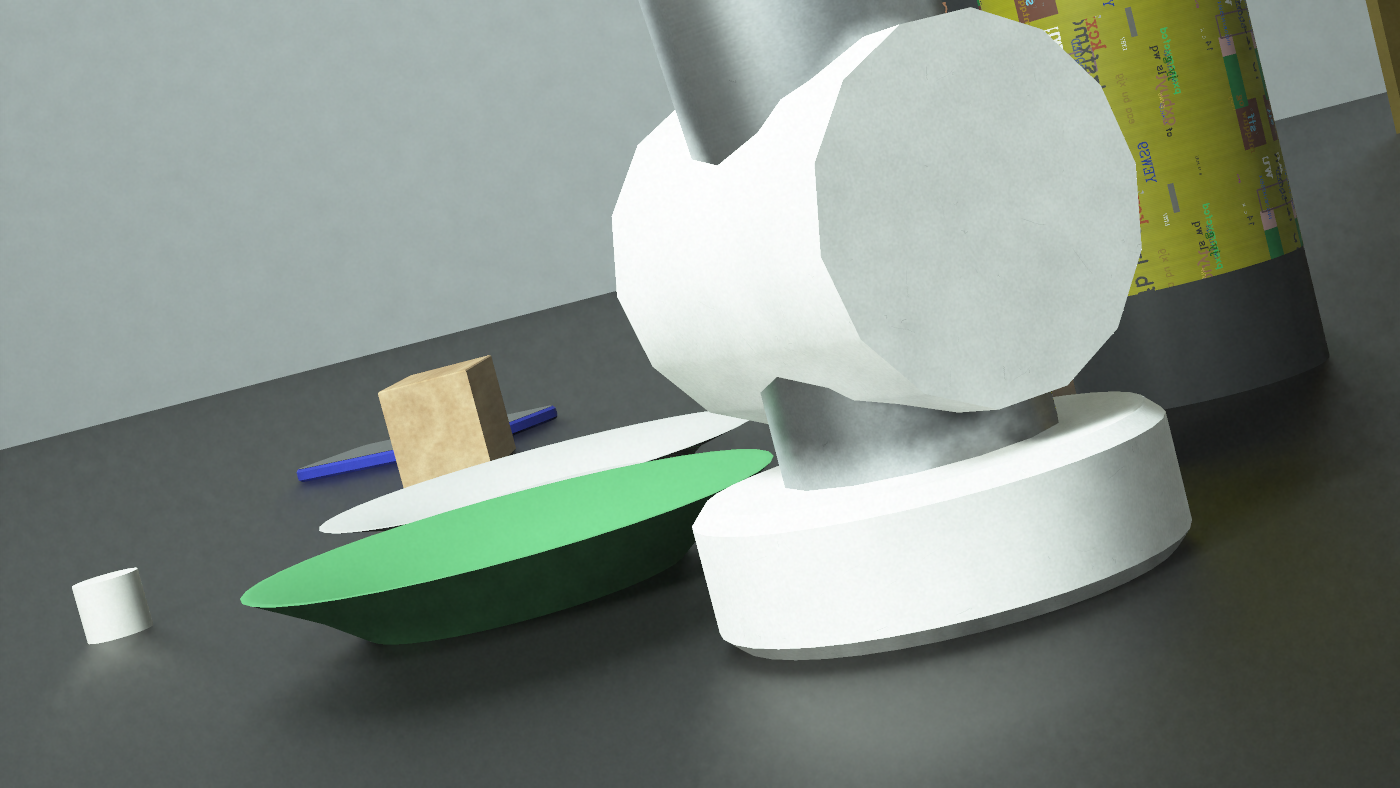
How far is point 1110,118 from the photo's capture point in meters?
0.53

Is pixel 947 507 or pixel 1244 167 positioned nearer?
pixel 947 507

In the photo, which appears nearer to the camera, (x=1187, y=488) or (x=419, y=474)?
(x=1187, y=488)

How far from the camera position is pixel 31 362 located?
3.59m

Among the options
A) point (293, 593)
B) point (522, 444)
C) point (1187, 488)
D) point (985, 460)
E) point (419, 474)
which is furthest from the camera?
point (522, 444)

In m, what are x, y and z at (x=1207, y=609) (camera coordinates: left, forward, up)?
(-0.105, 0.469, -0.044)

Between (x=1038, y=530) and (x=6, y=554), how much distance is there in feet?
3.54

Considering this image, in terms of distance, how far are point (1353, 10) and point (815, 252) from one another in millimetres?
3117

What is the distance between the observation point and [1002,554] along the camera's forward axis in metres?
0.50

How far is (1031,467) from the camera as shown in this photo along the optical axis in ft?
1.64

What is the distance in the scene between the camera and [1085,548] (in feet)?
1.65

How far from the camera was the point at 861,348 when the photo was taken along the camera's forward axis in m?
0.49

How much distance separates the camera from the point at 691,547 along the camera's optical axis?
73.3cm

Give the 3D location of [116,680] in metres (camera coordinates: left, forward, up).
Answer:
(0.198, 0.771, -0.097)

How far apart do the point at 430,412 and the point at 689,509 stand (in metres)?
0.50

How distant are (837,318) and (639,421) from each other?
73.2cm

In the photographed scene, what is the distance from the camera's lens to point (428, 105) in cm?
350.7

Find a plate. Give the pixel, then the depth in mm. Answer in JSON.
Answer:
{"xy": [504, 540], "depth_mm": 789}
